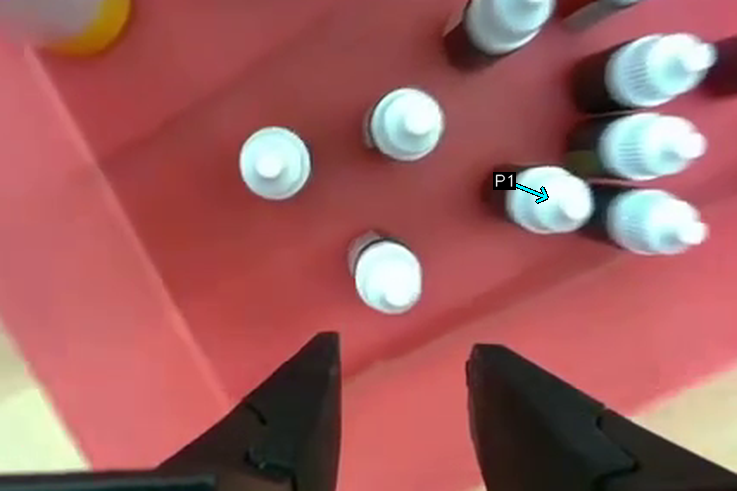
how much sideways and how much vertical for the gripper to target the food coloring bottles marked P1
Right by 36 millimeters; up by 23 millimeters
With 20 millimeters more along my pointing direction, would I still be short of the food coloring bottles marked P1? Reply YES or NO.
YES
